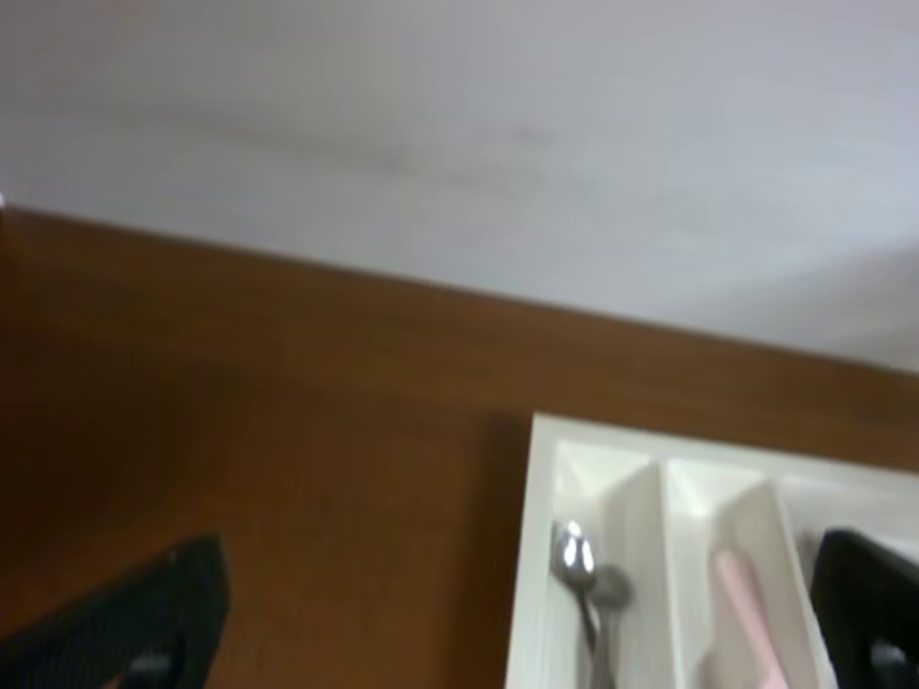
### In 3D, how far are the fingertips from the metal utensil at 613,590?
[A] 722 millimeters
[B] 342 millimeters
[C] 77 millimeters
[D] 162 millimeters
[B]

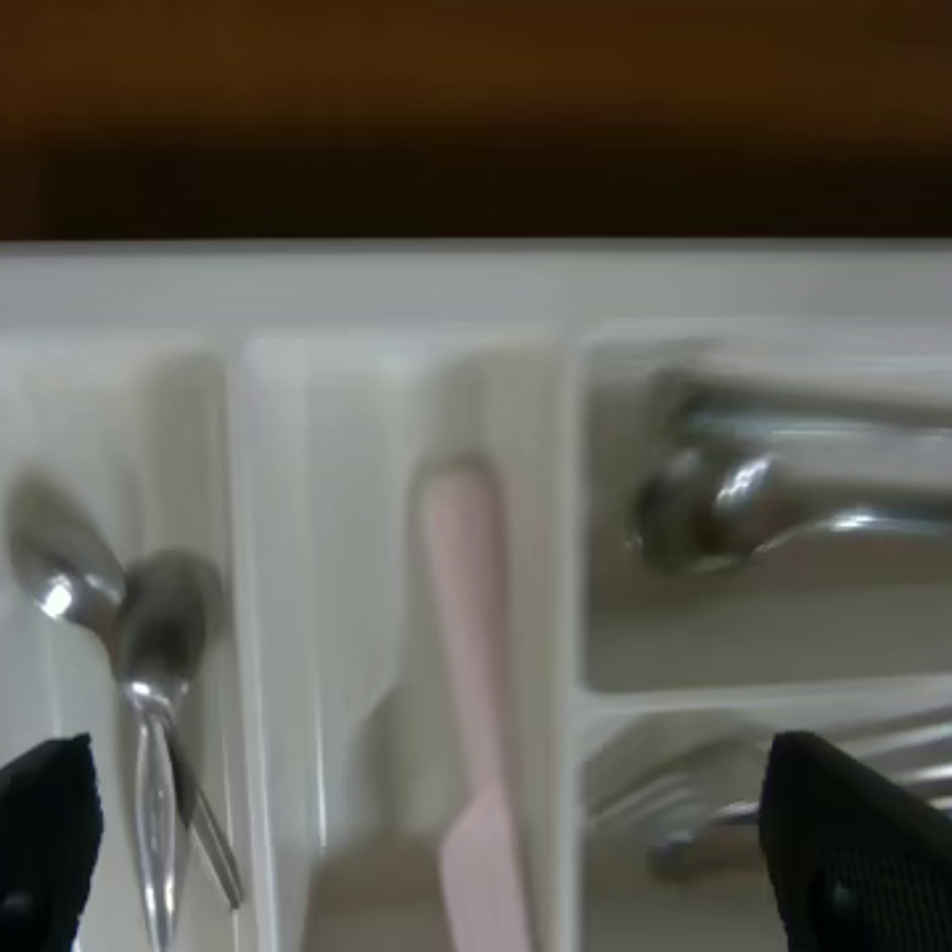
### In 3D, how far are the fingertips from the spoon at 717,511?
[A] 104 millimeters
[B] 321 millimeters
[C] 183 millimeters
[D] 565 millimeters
[C]

